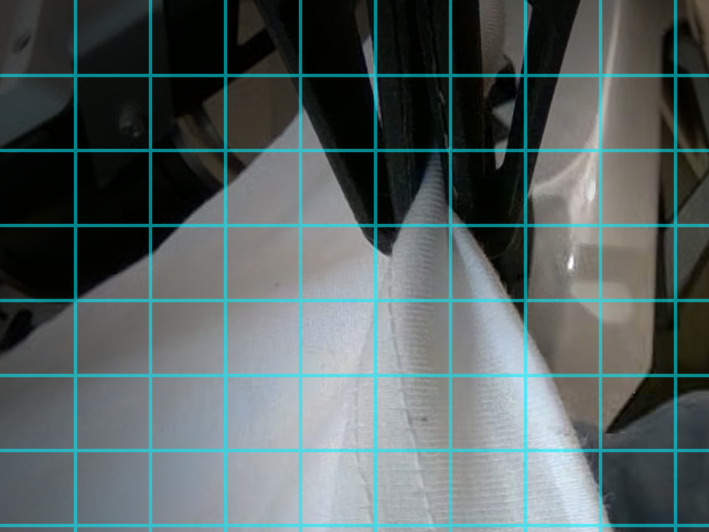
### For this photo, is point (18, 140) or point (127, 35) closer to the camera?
point (127, 35)

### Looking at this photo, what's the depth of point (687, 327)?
50.7 cm

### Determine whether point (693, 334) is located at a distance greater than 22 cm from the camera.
yep

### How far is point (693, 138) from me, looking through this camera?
53.7 cm

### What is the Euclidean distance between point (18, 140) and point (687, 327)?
39.1 cm

